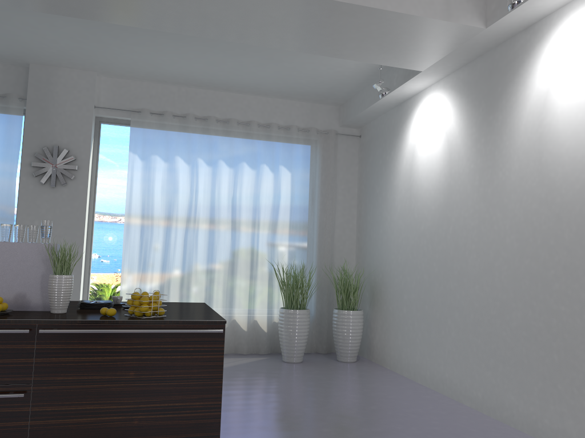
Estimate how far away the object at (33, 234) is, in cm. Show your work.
Edge pixels: (34, 225), (32, 242)
Real span ≈ 12.0 cm
Span in pixels = sqrt((34 - 32)^2 + (242 - 225)^2) = 17 px
Focal length ≈ 510 px
Depth = focal length * real span / span in pixels = 510 * 12.0 / 17 = 360.0 cm
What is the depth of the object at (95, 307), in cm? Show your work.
Edge pixels: (78, 306), (113, 306)
Real span ≈ 25.2 cm
Span in pixels = 113 - 78 = 35 px
Depth = focal length * real span / span in pixels = 510 * 25.2 / 35 = 367.2 cm
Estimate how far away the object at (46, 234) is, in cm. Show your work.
Edge pixels: (46, 225), (46, 243)
Real span ≈ 11.8 cm
Span in pixels = 243 - 225 = 18 px
Depth = focal length * real span / span in pixels = 510 * 11.8 / 18 = 334.3 cm
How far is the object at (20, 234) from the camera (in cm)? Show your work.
Edge pixels: (20, 224), (20, 242)
Real span ≈ 12.2 cm
Span in pixels = 242 - 224 = 18 px
Depth = focal length * real span / span in pixels = 510 * 12.2 / 18 = 345.7 cm
